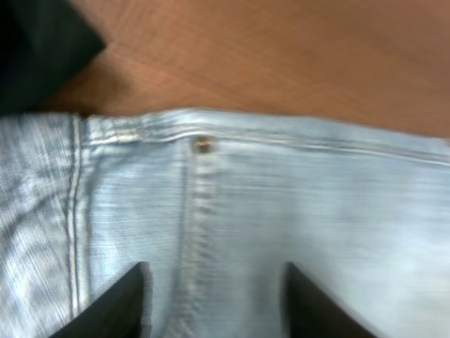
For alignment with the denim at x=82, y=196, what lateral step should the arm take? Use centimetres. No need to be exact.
6 centimetres left
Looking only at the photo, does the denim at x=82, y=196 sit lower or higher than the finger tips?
higher
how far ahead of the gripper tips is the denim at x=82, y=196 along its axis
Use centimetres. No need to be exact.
4 centimetres
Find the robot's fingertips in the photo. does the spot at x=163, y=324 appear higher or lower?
lower
